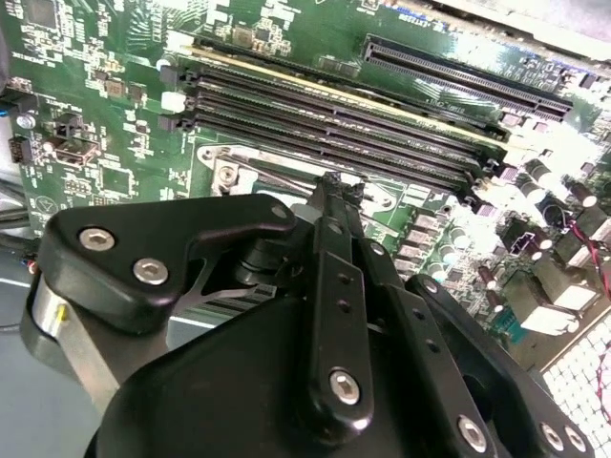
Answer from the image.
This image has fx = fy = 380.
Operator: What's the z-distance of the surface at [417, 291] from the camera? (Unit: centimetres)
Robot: ~11.5 centimetres
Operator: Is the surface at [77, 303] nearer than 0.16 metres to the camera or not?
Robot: yes
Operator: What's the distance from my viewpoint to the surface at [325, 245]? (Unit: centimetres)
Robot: ~10.6 centimetres
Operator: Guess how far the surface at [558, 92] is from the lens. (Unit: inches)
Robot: ~6.3 inches
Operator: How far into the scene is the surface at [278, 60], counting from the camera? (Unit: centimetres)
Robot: ~15.8 centimetres
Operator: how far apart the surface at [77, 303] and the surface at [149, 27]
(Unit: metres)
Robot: ~0.131 metres
